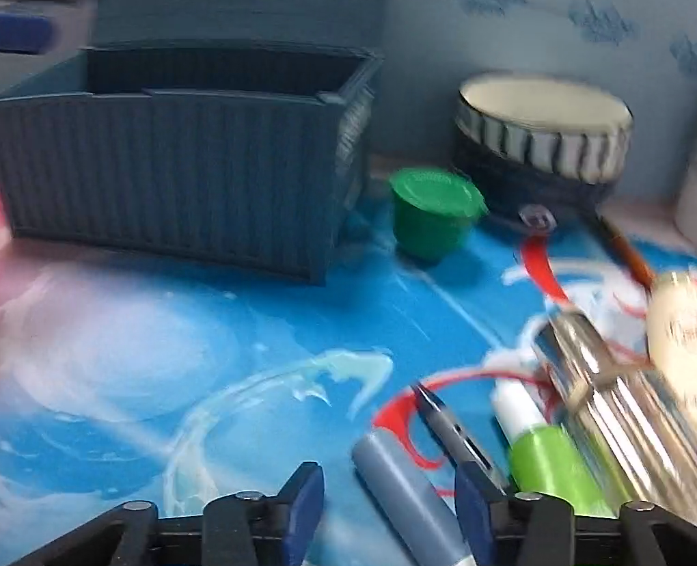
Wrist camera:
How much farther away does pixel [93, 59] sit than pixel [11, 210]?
43mm.
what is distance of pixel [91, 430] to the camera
173mm.
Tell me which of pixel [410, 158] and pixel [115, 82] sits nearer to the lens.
Pixel [115, 82].
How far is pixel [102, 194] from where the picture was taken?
242mm.
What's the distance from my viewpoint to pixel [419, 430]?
186mm.
